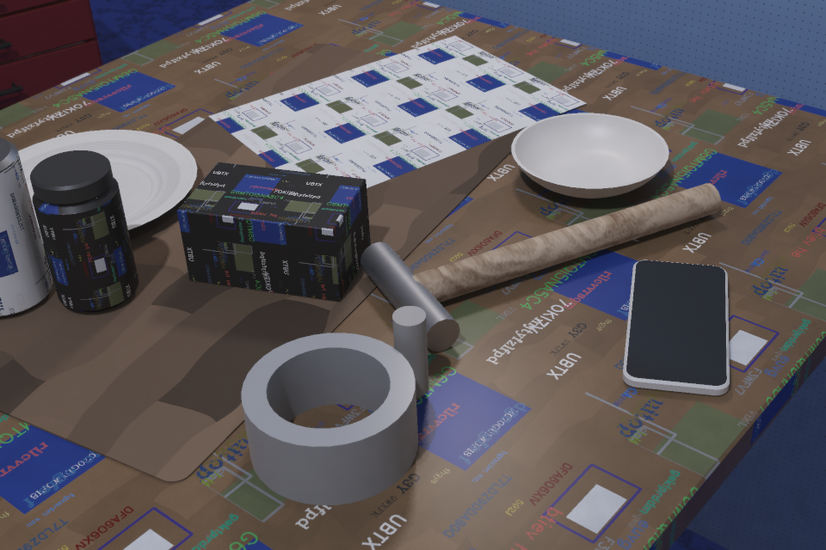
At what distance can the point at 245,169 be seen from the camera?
89.3cm

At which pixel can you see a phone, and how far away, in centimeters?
(678, 328), 80.2 centimeters

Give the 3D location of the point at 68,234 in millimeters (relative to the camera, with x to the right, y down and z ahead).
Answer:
(-242, -29, 809)

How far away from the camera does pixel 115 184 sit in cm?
82.8

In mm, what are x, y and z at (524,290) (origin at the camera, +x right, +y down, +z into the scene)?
(83, 11, 861)

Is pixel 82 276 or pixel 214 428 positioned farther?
pixel 82 276

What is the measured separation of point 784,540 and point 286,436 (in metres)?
1.101

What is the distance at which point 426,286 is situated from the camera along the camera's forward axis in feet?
2.719

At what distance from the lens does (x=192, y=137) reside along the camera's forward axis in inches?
42.44

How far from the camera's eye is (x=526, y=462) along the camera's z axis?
0.712 metres

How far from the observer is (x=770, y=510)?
5.109ft

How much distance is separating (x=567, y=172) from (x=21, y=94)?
1.779 meters

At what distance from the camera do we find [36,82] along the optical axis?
2.461m

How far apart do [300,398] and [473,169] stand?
33.5 centimetres

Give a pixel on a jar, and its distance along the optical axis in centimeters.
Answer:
(84,230), 81.0 centimeters

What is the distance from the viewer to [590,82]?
114.4 cm

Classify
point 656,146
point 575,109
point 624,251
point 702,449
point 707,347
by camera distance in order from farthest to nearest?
point 575,109
point 656,146
point 624,251
point 707,347
point 702,449

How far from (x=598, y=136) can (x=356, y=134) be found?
0.222 meters

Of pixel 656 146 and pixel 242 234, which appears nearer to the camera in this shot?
pixel 242 234
